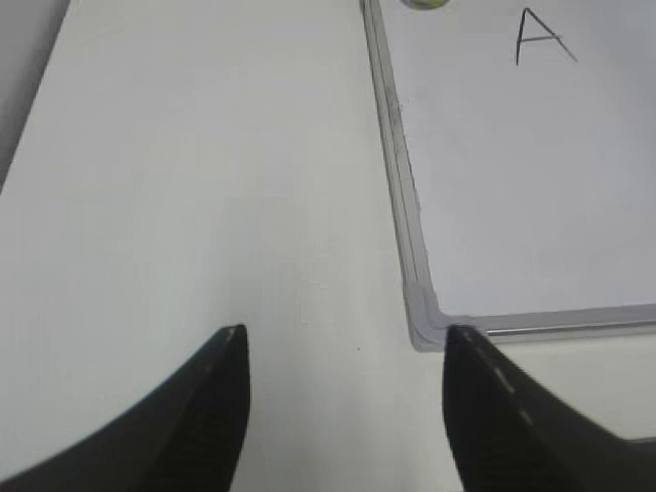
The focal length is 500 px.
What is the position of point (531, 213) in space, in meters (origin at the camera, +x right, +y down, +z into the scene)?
(0.163, -0.013, 0.405)

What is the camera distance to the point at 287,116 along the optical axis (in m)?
0.49

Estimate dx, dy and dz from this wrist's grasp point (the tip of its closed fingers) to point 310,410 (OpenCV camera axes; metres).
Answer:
(-0.015, 0.084, 0.213)

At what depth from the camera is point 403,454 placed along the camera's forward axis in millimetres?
315

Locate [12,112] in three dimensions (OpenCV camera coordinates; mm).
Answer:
(-324, -120, 523)

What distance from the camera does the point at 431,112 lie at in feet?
1.56

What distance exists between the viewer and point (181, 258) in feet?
1.33

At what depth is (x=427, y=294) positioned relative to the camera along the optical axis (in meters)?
0.37

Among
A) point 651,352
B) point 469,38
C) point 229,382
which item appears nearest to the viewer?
point 229,382

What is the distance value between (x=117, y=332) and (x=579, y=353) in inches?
12.86

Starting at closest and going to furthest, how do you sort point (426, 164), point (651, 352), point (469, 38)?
1. point (651, 352)
2. point (426, 164)
3. point (469, 38)

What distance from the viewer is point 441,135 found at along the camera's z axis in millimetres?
458

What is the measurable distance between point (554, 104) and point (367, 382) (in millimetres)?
314

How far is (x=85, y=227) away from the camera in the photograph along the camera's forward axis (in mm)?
429

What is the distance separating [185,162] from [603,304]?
1.181 ft

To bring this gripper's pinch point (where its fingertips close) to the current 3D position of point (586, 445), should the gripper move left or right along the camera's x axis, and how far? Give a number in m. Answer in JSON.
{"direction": "right", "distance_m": 0.034}

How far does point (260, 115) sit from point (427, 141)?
0.16m

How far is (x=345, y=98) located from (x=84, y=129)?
25.7 centimetres

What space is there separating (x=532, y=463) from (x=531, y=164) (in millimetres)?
400

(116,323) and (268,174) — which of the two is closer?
(116,323)

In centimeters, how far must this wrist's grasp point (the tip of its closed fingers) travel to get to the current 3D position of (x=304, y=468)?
22.4

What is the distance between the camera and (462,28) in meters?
0.54

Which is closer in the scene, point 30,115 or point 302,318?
point 302,318

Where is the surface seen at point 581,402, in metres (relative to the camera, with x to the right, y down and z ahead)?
(0.163, 0.111, 0.328)

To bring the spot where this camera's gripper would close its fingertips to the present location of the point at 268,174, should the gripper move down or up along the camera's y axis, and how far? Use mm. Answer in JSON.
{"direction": "up", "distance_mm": 84}

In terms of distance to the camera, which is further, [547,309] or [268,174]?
[268,174]

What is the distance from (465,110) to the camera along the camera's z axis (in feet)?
1.55
